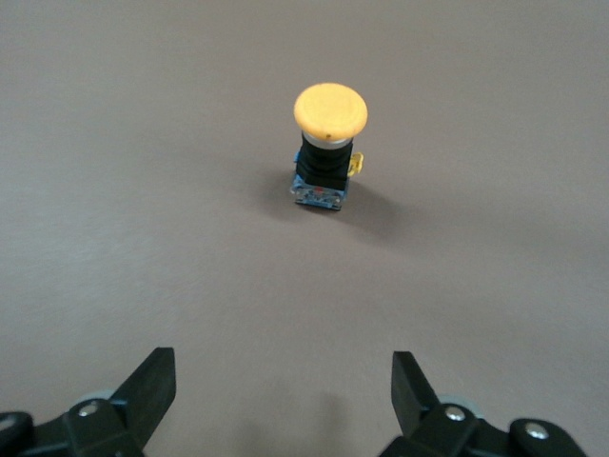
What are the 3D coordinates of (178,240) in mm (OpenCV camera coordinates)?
(-83, 5, 236)

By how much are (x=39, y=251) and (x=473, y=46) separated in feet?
1.242

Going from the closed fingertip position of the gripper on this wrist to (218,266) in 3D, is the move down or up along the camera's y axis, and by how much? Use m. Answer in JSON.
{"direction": "up", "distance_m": 0.041}

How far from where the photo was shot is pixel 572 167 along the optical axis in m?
0.270

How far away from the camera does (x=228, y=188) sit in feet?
0.836

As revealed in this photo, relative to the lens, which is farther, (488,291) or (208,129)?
(208,129)

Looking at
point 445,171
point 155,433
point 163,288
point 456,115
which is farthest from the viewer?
point 456,115

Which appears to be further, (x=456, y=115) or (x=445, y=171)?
(x=456, y=115)

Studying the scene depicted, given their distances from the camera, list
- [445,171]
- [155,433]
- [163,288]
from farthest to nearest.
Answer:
[445,171], [163,288], [155,433]

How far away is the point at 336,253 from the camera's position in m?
0.235

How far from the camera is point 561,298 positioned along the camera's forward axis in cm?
22.5

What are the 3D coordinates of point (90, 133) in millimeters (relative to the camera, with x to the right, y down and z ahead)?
(-162, -74, 274)

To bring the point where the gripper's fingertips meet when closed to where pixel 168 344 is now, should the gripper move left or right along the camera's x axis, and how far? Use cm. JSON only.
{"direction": "left", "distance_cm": 6.8}

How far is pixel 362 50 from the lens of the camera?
32.3 cm

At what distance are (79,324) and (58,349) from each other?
0.053 ft

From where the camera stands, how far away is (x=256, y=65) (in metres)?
0.311

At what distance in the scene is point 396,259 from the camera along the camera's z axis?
0.768 feet

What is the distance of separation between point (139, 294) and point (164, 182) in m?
0.081

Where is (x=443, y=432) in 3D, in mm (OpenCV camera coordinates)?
(36, 53, 96)

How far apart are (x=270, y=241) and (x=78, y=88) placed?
8.27 inches

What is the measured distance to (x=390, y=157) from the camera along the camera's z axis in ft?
0.887

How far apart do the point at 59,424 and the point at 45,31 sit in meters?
0.360

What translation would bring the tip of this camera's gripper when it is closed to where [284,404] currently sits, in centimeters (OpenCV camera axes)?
(-0.2, 2.9, 3.0)

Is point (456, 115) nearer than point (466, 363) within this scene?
No

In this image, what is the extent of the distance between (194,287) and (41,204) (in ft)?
0.409

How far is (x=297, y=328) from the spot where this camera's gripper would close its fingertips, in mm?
49

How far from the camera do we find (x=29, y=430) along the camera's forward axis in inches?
3.88
